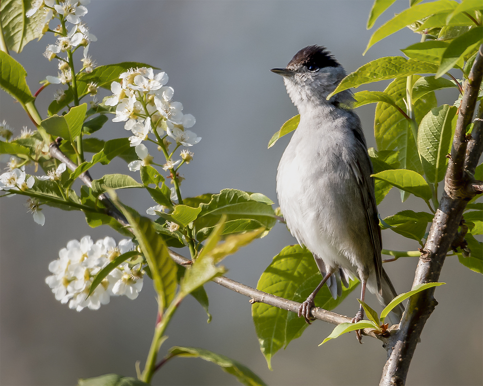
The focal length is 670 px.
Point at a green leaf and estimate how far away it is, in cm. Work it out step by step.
Pixel: (291, 286)
Edge pixels: (263, 354), (310, 252)
Apparent size = sqrt((310 - 263)^2 + (354 - 252)^2) = 112 px
Real size: about 4.2 cm
Distance = focal length * real size / apparent size = 670 * 4.2 / 112 = 25.1 cm
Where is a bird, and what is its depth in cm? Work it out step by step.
Pixel: (331, 182)
Edge pixels: (306, 47), (360, 339)
Apparent size = sqrt((360 - 306)^2 + (339 - 47)^2) = 297 px
Real size: about 14.0 cm
Distance = focal length * real size / apparent size = 670 * 14.0 / 297 = 31.6 cm
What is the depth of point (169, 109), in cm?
23.1
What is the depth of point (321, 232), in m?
0.313
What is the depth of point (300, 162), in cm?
31.1
